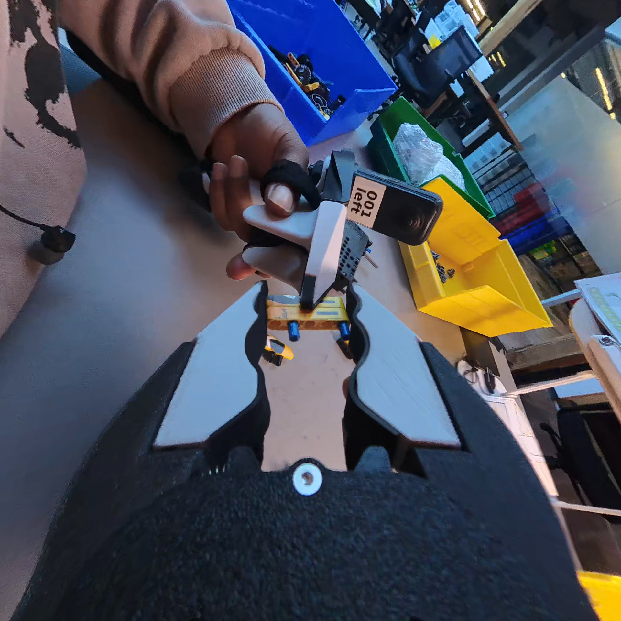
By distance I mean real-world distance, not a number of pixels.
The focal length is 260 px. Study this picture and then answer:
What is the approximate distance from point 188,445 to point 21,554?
127mm

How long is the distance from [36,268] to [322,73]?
2.139ft

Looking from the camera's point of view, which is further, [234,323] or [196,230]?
[196,230]

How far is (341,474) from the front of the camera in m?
0.052

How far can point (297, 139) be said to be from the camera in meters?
0.195

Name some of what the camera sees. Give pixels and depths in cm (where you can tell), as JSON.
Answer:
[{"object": "green bin", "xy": [386, 134], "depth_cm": 53.1}, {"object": "yellow holed beam", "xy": [322, 317], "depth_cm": 12.5}, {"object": "blue bin", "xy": [312, 67]}, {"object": "yellow bin", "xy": [470, 302], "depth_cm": 37.7}]

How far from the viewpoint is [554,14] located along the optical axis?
452.6cm

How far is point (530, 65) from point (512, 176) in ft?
7.183

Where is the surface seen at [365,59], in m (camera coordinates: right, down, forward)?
(0.109, -0.497, 0.516)

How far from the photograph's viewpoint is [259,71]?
0.230m

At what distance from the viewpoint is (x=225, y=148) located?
215 millimetres

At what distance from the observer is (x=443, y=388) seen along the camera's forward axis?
0.075 metres

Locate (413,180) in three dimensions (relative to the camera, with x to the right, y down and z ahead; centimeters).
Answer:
(20.1, -25.3, 50.9)

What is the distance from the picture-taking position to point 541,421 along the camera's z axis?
245.8cm

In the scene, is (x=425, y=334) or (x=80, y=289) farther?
(x=425, y=334)

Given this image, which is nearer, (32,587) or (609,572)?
(32,587)

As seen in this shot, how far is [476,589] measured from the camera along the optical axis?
3.9 centimetres

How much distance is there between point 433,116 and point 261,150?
440.0 centimetres
